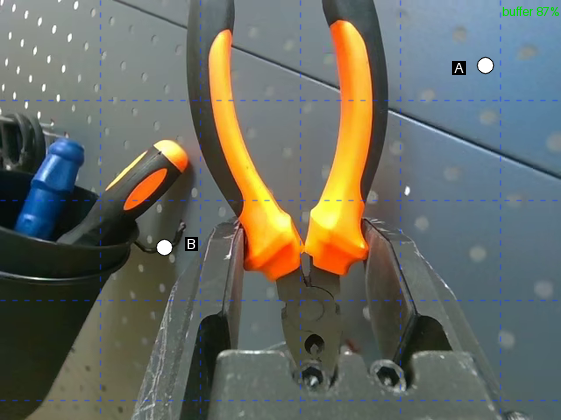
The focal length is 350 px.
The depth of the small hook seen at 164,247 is 22.2 centimetres.
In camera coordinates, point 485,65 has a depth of 13.4 centimetres.
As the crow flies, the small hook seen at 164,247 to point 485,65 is 19.4 centimetres.
